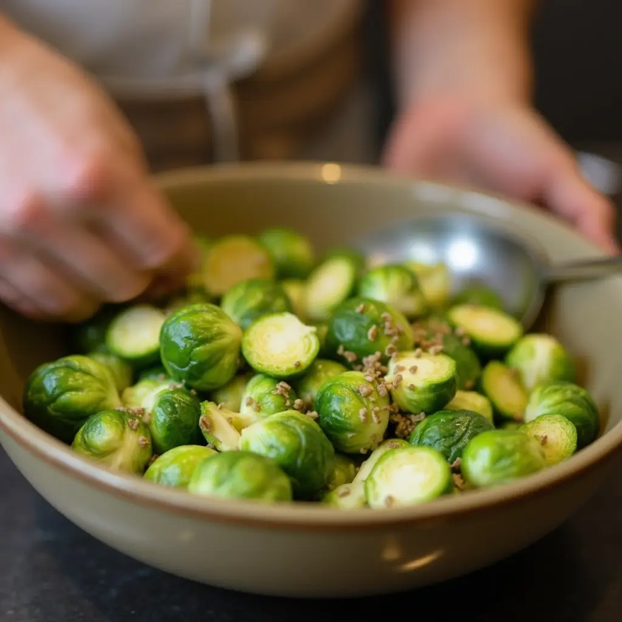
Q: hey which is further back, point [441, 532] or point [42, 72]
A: point [42, 72]
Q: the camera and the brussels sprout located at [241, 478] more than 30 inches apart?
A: nope
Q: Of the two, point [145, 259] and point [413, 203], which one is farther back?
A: point [413, 203]
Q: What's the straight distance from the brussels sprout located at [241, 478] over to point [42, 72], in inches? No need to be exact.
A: 9 inches
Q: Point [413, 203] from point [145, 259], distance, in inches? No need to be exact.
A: 7 inches
